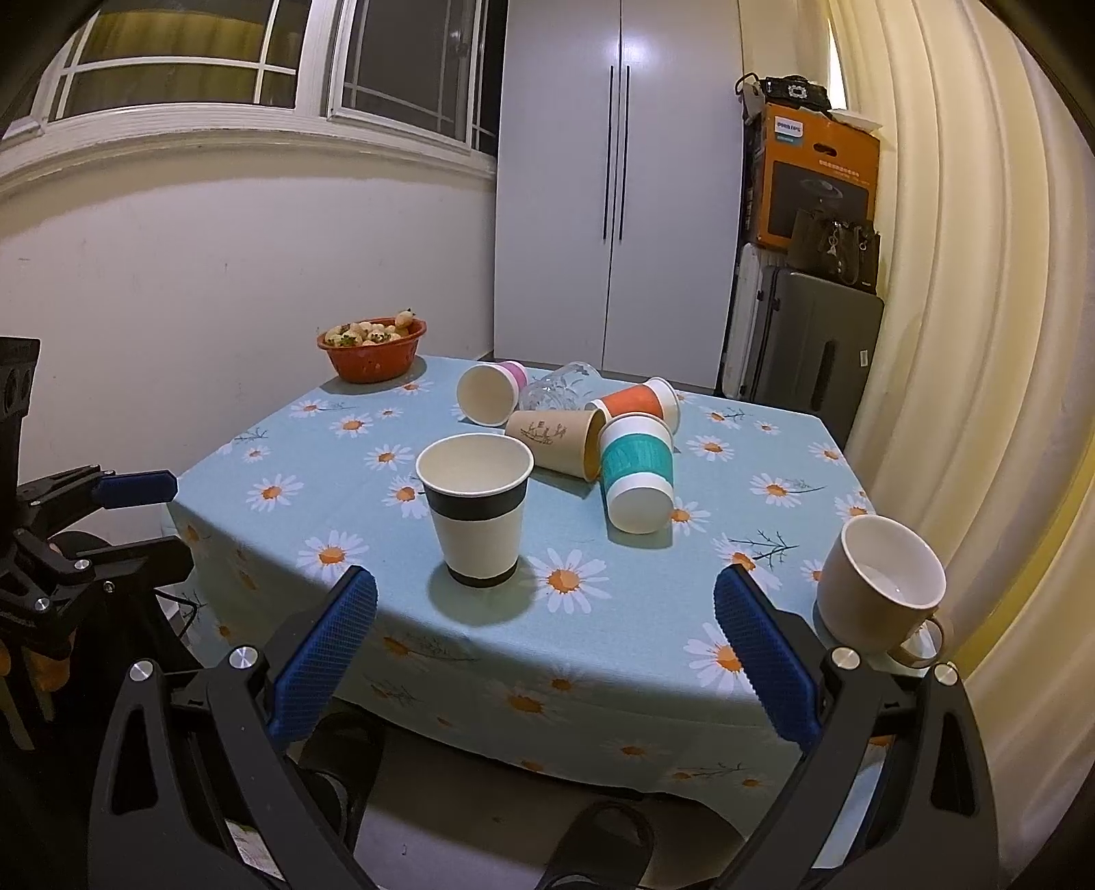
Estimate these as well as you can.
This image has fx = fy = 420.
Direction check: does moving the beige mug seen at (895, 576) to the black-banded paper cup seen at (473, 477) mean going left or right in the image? left
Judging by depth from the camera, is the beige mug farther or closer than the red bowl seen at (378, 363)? closer
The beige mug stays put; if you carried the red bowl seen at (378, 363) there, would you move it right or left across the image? right
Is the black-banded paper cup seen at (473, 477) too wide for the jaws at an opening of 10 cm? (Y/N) N
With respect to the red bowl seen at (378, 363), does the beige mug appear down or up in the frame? down
